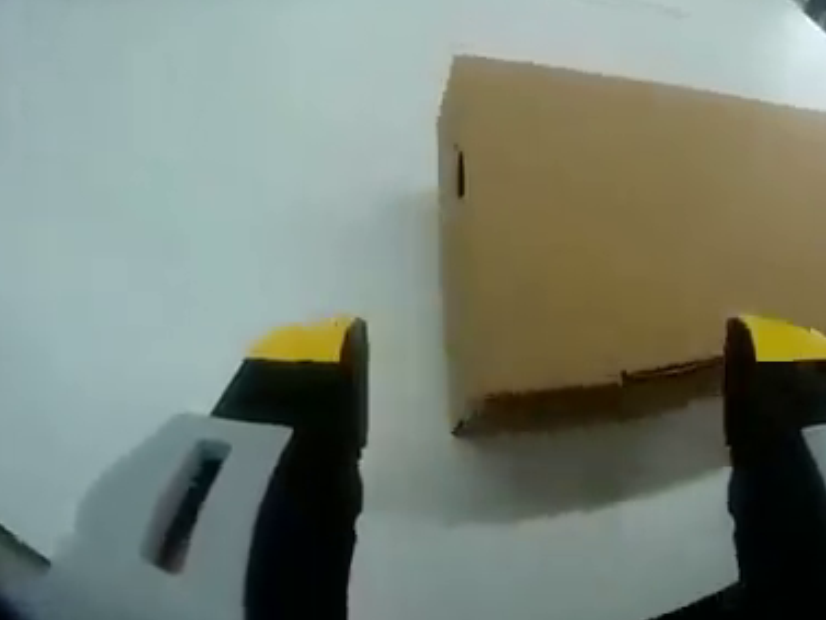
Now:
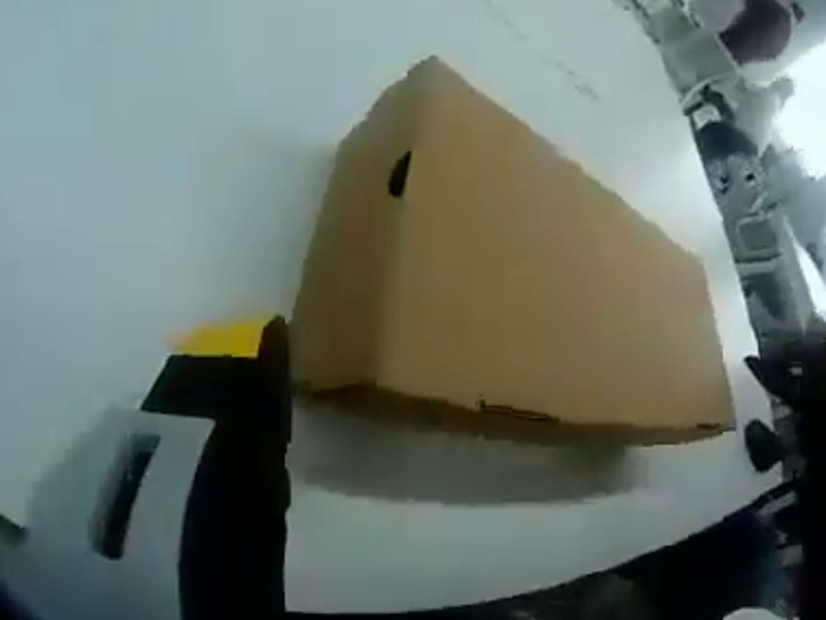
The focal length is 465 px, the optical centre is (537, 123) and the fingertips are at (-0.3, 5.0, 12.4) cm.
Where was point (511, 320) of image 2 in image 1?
[633, 270]
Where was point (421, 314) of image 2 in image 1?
[519, 303]
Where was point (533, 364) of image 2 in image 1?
[676, 308]
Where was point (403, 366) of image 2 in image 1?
[510, 366]
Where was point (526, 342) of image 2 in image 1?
[661, 287]
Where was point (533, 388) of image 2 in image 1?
[683, 334]
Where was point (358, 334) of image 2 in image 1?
[465, 349]
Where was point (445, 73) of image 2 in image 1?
[477, 62]
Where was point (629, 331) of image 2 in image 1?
[788, 225]
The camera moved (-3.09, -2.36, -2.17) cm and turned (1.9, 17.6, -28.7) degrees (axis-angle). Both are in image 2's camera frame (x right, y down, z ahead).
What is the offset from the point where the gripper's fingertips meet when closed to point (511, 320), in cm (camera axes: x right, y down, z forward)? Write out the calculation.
In image 1: (633, 270)
Lens distortion: small
Without the rotation = (633, 270) rotated by (-1.9, -17.6, 28.7) degrees = (407, 281)
Parallax in x = 407 − 511 = -104 px
Pixels from centre = 407 − 537 = -130 px
Depth = (focal length × move right − pixels from centre × move ahead) ÷ parallax = (465 × (-3.09) − (-130) × (-2.17)) ÷ (-104) = (-1436.85 − 282.1) ÷ (-104) = -1718.95 ÷ (-104) = 16.5 cm
Right of the camera ≈ -1.0 cm
Down from the camera ≈ 7.5 cm
From the fingertips = (right, down, depth) − fingertips = (-1.0, 7.5, 16.5) − (-0.3, 5.0, 12.4) = (-0.7, 2.5, 4.1) cm
Between the fingers? no
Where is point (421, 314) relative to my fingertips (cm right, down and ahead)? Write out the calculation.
In image 1: (519, 303)
Lens distortion: large, but it has little effect on this depth
Without the rotation = (519, 303) rotated by (-1.9, -17.6, 28.7) degrees = (273, 266)
Parallax in x = 273 − 421 = -148 px
Pixels from centre = 273 − 537 = -264 px
Depth = (focal length × move right − pixels from centre × move ahead) ÷ parallax = (465 × (-3.09) − (-264) × (-2.17)) ÷ (-148) = (-1436.85 − 572.88) ÷ (-148) = -2009.73 ÷ (-148) = 13.6 cm
Right of the camera ≈ -3.7 cm
Down from the camera ≈ 6.1 cm
From the fingertips = (right, down, depth) − fingertips = (-3.7, 6.1, 13.6) − (-0.3, 5.0, 12.4) = (-3.4, 1.1, 1.2) cm
Between the fingers? maybe
